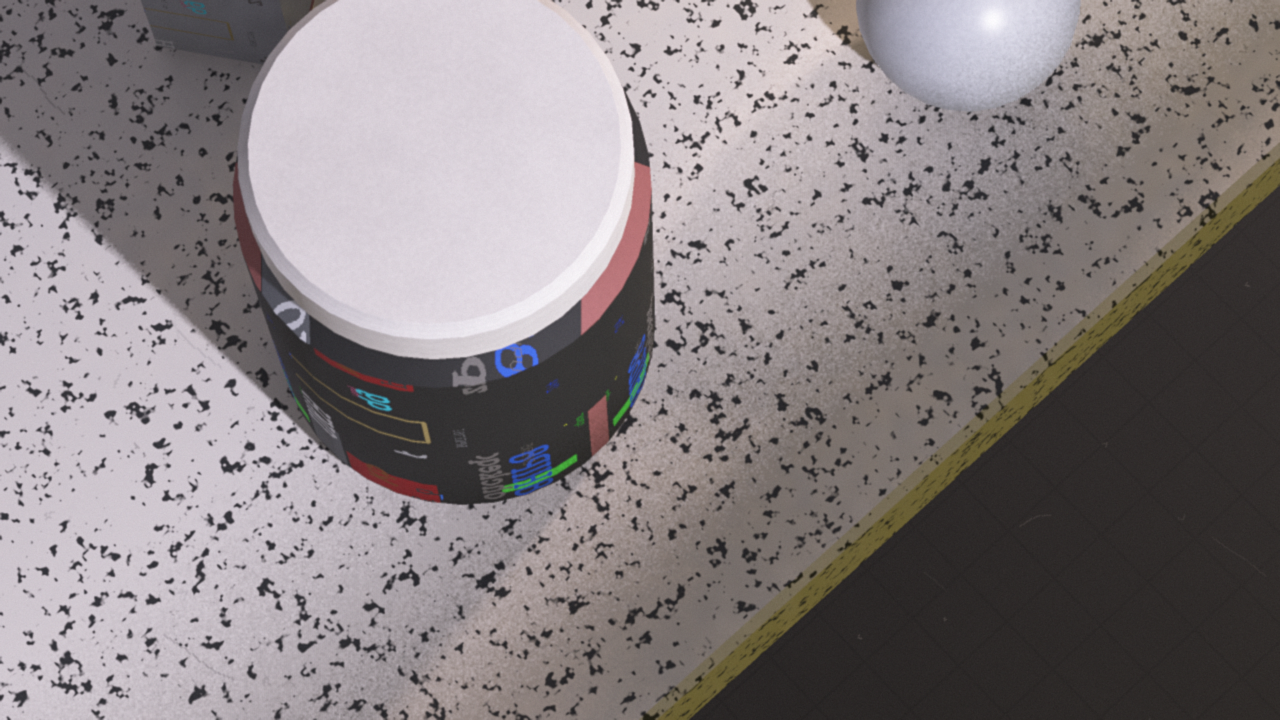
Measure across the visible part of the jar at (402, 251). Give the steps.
Real span: about 7.0 cm
Edge pixels: (243, 256), (652, 245)
Apparent span = sqrt((652 - 243)^2 + (256 - 245)^2) = 409 px
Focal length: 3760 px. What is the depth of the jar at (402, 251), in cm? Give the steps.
Depth = focal length * real span / apparent span = 3760 * 7.0 / 409 = 64.4 cm
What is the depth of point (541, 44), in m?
0.63
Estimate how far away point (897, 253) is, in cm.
72.6
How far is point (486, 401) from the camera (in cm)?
64.4
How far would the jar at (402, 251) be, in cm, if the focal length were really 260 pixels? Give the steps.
Depth = focal length * real span / apparent span = 260 * 7.0 / 409 = 4.4 cm
